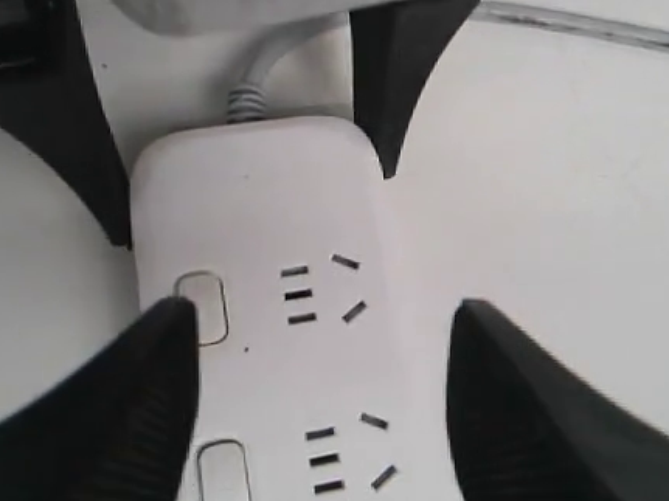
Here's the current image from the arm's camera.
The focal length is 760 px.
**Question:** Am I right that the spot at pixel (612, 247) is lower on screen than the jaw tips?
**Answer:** No.

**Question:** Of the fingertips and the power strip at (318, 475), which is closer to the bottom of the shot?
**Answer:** The power strip at (318, 475).

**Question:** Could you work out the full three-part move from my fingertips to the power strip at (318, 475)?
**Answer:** Left by 0 mm, down by 59 mm and forward by 49 mm.

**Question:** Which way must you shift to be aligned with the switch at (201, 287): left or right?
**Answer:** Left.

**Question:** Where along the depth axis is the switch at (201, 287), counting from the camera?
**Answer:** About 198 mm.

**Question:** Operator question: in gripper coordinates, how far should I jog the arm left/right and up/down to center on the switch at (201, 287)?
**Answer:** Left by 30 mm and down by 22 mm.

